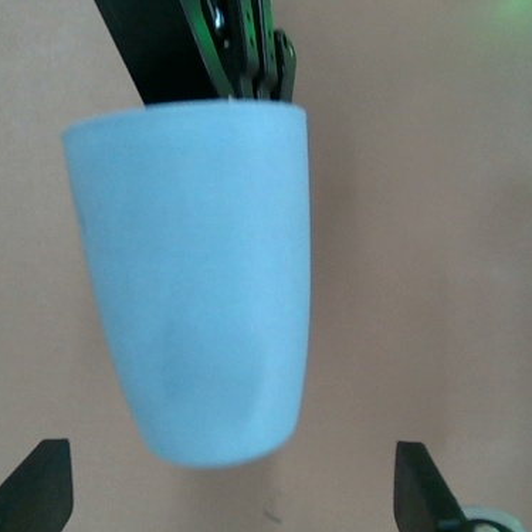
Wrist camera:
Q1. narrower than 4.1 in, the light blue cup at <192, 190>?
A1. yep

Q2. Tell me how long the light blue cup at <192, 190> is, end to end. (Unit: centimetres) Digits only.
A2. 11.4

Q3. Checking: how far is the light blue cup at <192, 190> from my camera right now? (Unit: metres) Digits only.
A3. 0.160

